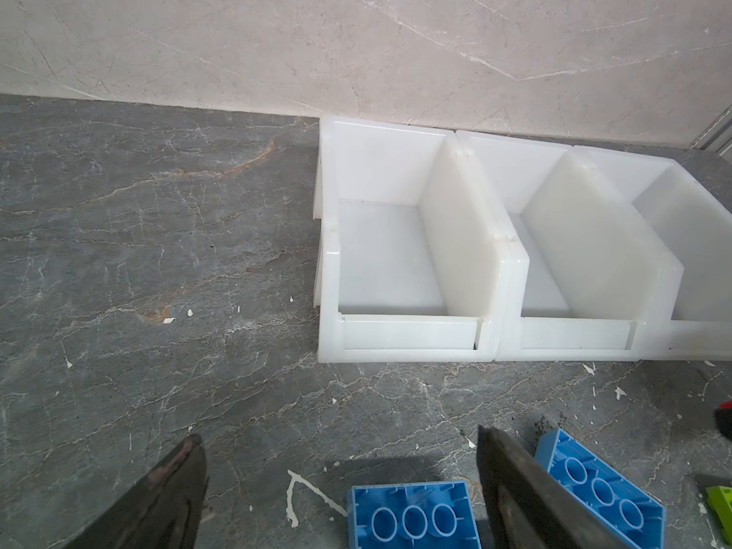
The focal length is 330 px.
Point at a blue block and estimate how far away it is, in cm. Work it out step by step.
Position in the image: (410, 524)
Edges: (348, 529), (474, 519)
Span in the image = √((474 - 348)² + (529 - 519)²) = 126 px
True span ≈ 6.7 cm
Depth = focal length · true span / span in the image = 330 · 6.7 / 126 = 17.5 cm
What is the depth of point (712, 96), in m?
0.540
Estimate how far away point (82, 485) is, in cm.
17.0
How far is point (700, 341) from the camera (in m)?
0.248
